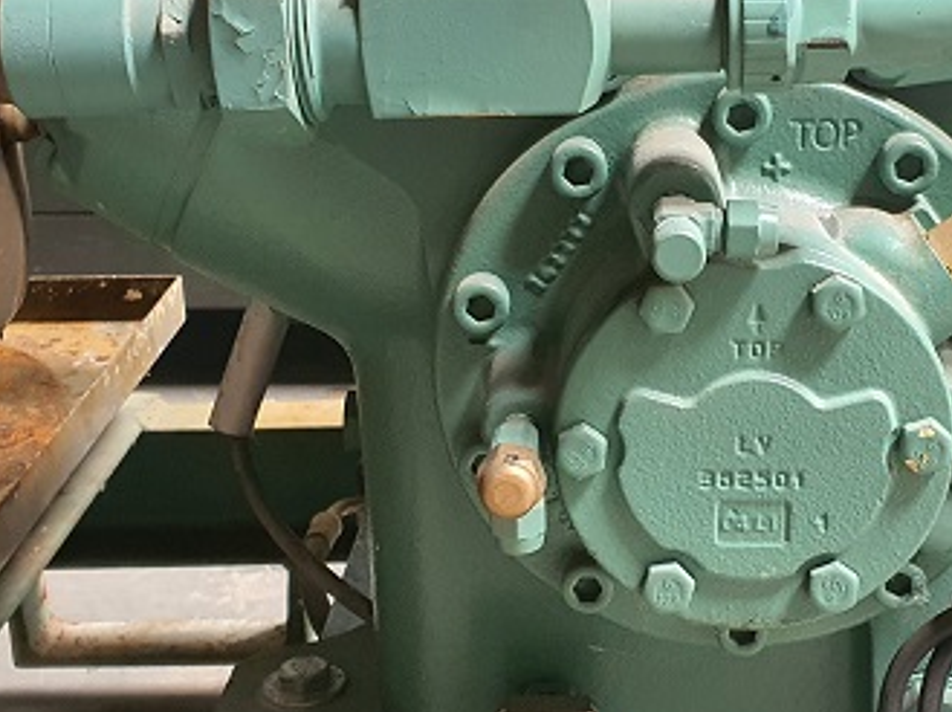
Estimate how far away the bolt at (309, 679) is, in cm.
62.8
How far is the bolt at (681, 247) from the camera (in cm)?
46.7
